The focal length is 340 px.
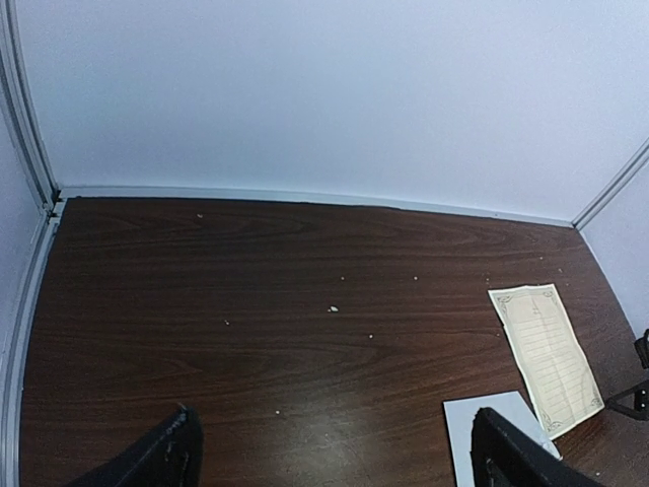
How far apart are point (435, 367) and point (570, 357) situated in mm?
293

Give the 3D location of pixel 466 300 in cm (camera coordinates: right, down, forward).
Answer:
(19.9, 6.9, 48.0)

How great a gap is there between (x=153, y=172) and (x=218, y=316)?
0.775 ft

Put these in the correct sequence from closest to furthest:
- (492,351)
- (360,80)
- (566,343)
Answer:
(360,80), (492,351), (566,343)

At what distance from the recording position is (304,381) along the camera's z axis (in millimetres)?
341

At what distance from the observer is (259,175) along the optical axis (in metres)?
0.483

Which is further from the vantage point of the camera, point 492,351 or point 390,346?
point 492,351

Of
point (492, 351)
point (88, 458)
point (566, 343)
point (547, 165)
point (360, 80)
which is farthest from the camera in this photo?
point (547, 165)

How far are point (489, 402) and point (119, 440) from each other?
1.399 ft

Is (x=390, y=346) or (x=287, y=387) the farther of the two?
(x=390, y=346)

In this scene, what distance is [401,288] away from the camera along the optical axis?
0.457 m

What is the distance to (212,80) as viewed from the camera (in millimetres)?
350

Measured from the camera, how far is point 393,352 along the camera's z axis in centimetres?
39.3

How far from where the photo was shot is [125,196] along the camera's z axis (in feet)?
1.343

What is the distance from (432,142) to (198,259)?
14.98 inches

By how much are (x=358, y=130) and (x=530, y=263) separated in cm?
42.1

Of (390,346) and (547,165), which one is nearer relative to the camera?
(390,346)

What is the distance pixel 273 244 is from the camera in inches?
17.26

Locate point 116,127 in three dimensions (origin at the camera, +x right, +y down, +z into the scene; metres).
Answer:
(-0.279, -0.163, 0.358)

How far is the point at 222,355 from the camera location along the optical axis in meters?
0.332

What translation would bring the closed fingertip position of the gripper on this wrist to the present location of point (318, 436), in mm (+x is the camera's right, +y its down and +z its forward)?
(-16, 130, 217)

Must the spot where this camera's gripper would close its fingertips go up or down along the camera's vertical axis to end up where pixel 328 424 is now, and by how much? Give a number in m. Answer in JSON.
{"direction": "down", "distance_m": 0.121}

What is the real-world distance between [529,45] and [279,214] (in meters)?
0.443

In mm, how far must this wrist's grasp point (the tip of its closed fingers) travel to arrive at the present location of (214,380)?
261

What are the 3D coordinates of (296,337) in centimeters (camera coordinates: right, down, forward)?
(-4.1, 9.2, 37.0)

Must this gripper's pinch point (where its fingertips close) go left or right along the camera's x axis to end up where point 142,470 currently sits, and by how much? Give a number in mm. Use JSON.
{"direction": "left", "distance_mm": 45}

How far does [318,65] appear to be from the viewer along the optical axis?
0.365 m
